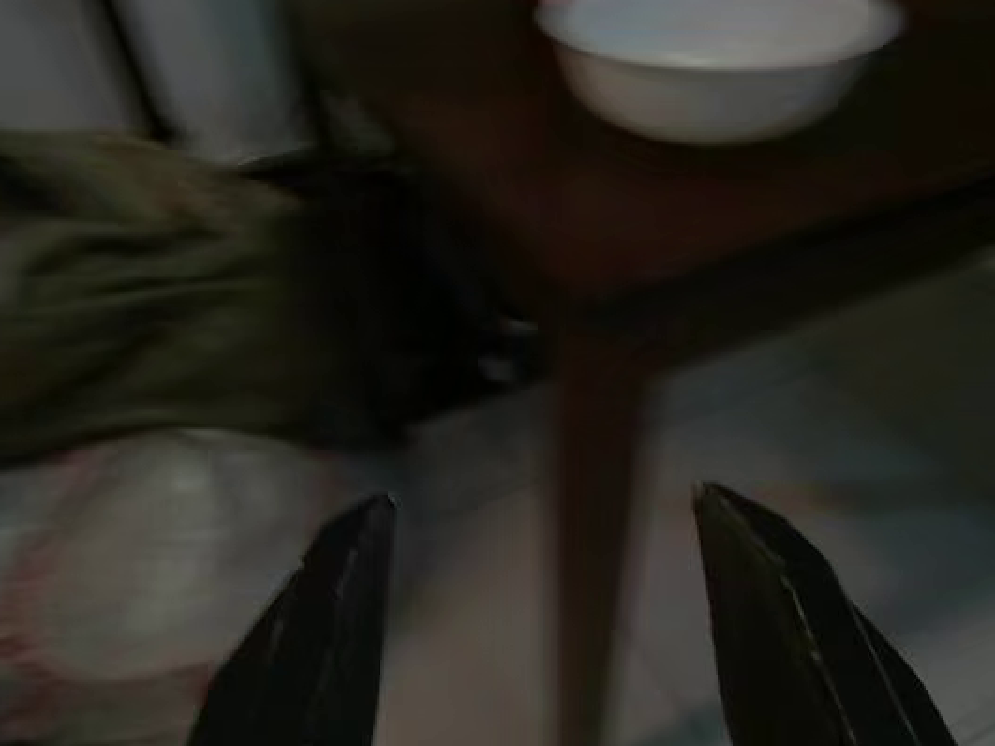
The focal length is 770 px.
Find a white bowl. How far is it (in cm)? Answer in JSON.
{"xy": [692, 27], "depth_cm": 41.8}
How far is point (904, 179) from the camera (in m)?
0.328
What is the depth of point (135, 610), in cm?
74.3
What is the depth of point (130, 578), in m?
0.751
